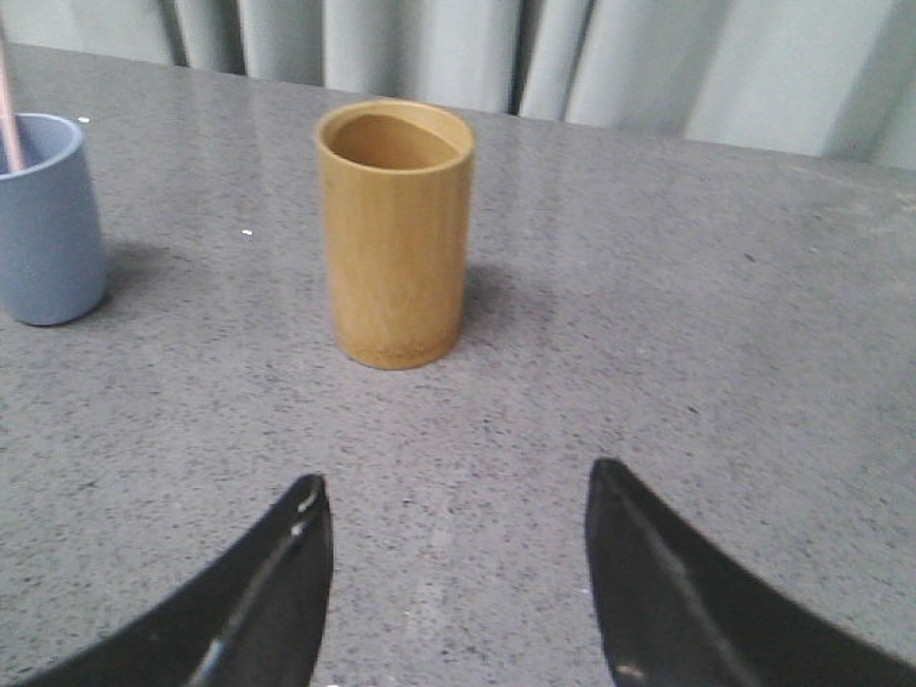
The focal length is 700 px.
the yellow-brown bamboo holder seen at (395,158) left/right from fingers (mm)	left: 38
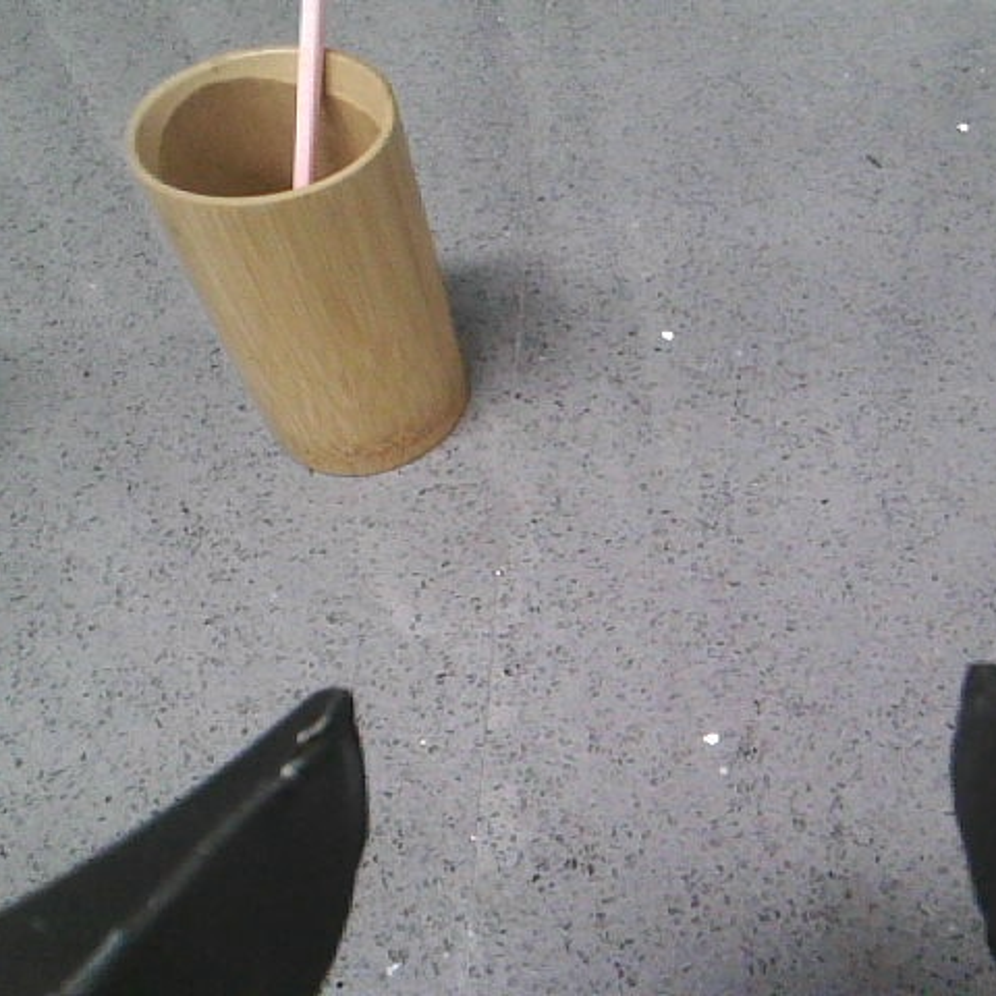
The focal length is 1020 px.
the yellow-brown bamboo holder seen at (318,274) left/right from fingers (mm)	left: 105
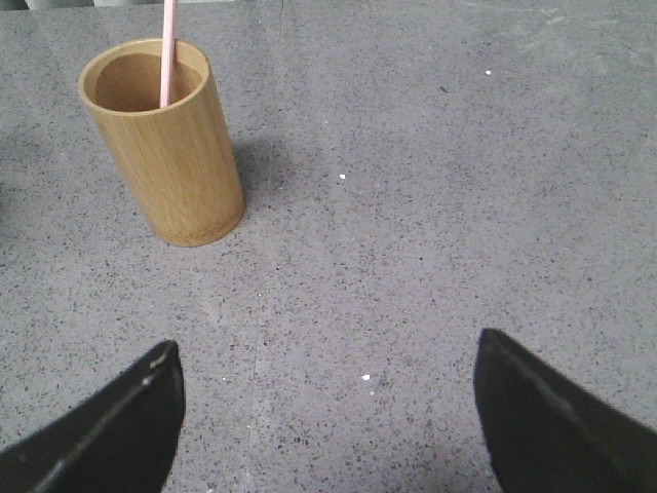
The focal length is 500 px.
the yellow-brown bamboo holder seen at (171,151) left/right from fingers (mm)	left: 100
